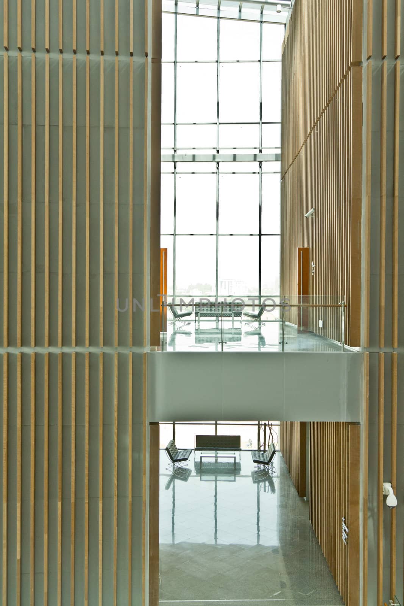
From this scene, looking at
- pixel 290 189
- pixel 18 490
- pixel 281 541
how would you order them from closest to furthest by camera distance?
pixel 18 490
pixel 281 541
pixel 290 189

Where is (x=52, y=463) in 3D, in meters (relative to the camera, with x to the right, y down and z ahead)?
(-2.41, 2.57, 7.61)

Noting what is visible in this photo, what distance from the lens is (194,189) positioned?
1689cm

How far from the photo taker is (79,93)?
7.67 metres

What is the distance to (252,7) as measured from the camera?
52.6 ft

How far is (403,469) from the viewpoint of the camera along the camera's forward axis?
7535 mm

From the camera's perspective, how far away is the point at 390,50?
7551mm

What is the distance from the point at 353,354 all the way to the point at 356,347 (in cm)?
13

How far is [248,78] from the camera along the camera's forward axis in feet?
54.6

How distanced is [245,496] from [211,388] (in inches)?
233

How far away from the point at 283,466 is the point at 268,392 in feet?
25.8

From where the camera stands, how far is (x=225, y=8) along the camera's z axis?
53.1 feet

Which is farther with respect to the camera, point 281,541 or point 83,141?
point 281,541

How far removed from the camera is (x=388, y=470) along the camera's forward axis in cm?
755

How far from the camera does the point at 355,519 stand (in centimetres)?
760

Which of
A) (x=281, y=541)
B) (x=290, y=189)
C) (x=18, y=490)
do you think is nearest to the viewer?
(x=18, y=490)

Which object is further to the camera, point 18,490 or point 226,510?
point 226,510

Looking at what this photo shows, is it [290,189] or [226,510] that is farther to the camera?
[290,189]

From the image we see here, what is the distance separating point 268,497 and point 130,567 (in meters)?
5.55

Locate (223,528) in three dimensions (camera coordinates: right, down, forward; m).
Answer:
(0.49, 5.04, 10.57)

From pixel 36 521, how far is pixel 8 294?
3652mm

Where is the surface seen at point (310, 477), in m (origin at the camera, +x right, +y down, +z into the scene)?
(2.58, 4.15, 11.26)

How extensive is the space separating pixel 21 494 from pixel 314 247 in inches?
310
